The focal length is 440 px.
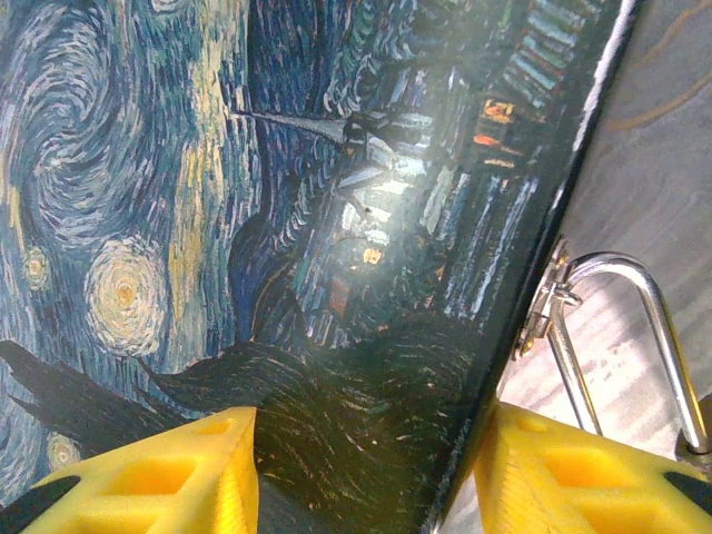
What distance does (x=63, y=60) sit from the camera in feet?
0.371

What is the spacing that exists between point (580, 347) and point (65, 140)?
162 millimetres

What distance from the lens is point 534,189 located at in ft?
0.213

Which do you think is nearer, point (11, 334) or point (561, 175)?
point (561, 175)

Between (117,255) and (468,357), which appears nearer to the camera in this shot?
(468,357)

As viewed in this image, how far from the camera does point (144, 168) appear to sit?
0.102 m

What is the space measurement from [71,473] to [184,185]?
58 millimetres

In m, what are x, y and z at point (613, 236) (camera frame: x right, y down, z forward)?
(0.078, -0.010, 0.134)

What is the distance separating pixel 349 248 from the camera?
3.09 inches

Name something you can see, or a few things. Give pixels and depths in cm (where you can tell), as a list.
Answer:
- shackle (656, 323)
- lid (278, 223): 8.5 cm

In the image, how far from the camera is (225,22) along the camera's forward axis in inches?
3.45

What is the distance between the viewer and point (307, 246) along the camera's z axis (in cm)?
8.2

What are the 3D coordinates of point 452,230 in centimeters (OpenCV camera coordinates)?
(1.5, -0.6, 7.1)

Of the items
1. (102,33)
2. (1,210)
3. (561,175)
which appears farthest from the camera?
(1,210)

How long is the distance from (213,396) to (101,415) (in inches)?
1.56

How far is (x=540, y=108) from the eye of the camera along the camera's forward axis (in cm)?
6.4

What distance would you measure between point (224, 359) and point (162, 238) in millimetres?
32

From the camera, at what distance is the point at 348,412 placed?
8.1 cm
